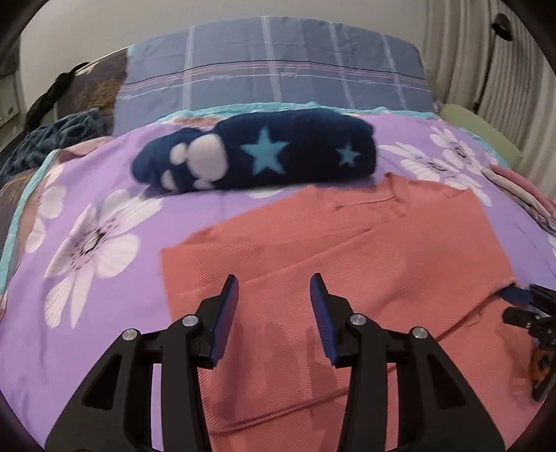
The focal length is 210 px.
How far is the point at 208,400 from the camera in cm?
9.6

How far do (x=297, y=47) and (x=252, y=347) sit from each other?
961mm

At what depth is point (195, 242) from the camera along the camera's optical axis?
0.181 m

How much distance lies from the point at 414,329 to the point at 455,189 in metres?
0.295

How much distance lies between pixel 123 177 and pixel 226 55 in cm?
61.5

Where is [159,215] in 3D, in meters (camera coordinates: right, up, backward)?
(-0.144, 0.014, -0.237)

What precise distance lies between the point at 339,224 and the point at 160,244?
0.598 feet

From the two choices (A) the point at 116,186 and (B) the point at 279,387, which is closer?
(B) the point at 279,387

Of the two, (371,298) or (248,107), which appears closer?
(371,298)

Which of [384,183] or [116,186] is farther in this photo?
[116,186]

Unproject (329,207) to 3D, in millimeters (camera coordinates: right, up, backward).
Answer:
(54, 19, -212)

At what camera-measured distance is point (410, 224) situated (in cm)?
20.0

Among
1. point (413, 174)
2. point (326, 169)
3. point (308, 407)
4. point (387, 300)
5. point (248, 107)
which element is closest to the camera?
point (308, 407)

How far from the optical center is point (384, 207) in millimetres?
217

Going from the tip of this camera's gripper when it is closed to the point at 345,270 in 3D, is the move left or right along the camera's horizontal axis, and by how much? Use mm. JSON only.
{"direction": "right", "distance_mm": 56}

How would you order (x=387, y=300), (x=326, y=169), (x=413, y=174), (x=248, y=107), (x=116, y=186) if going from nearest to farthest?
1. (x=387, y=300)
2. (x=326, y=169)
3. (x=413, y=174)
4. (x=116, y=186)
5. (x=248, y=107)

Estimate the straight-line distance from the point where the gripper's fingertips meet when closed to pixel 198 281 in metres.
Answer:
0.066

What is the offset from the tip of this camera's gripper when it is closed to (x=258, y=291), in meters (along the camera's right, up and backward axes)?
(-0.014, -0.015, -0.026)

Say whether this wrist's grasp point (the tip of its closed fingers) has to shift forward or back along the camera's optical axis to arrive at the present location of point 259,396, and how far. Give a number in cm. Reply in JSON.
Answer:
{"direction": "back", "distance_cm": 2.8}

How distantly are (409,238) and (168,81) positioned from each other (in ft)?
2.718

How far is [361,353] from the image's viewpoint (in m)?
0.059

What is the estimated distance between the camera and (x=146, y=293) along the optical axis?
15.9 cm

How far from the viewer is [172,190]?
11.74 inches

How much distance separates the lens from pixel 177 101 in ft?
1.874

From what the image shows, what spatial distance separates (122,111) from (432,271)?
878 mm

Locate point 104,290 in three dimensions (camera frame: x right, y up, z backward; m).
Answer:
(-0.175, -0.065, -0.159)

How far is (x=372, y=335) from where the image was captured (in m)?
0.066
